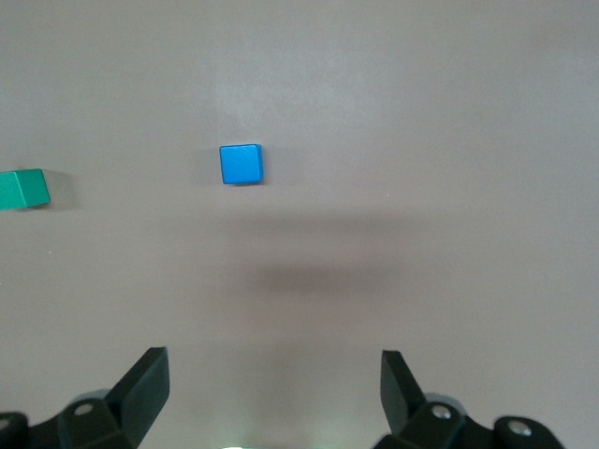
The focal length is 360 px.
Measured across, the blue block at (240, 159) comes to 5 centimeters.
